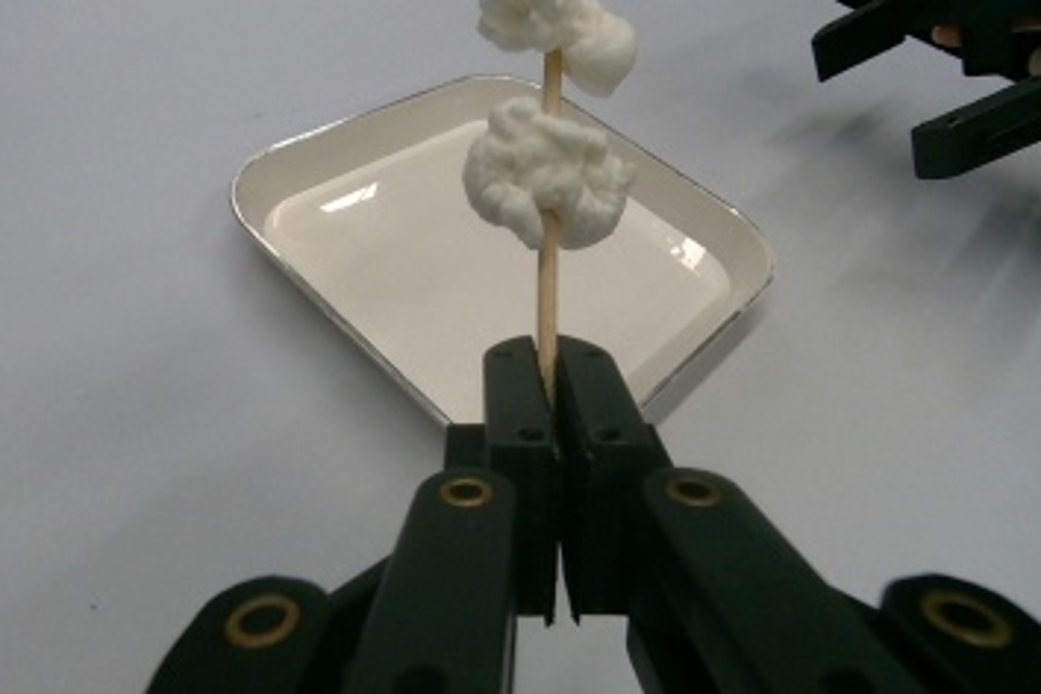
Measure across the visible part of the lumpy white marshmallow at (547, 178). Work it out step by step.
Actual size ≈ 2.0 cm
Opposite edges: (518, 237), (575, 124)
Size in pixels = √((575 − 518)² + (237 − 124)²) = 127 px
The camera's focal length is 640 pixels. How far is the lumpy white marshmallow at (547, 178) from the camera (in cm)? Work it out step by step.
Depth = focal length × actual size ÷ size in pixels = 640 × 2.0 ÷ 127 = 10.1 cm
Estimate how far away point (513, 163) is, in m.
0.102
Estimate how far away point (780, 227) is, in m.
0.273
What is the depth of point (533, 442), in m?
0.078
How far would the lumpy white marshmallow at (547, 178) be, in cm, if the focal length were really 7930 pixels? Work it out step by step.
Depth = focal length × actual size ÷ size in pixels = 7930 × 2.0 ÷ 127 = 124.9 cm
